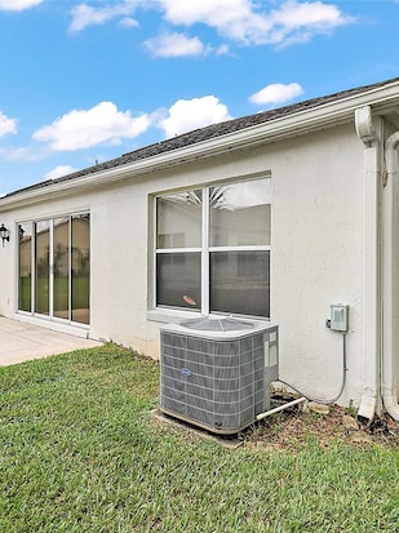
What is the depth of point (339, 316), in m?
3.65
